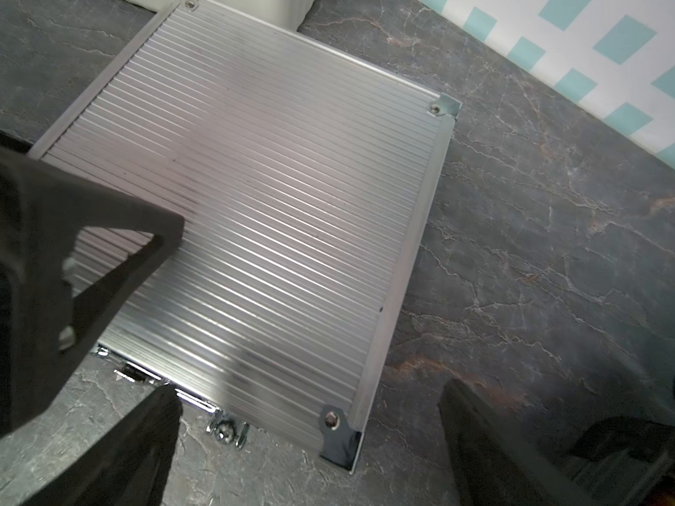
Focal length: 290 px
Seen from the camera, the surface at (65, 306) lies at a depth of 7.2 centimetres.
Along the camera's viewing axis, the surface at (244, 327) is 13.0 centimetres out.
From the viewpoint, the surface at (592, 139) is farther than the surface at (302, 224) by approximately 15.6 centimetres.
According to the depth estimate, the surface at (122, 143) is 14.3 centimetres from the camera.
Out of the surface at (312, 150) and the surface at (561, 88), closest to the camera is the surface at (312, 150).
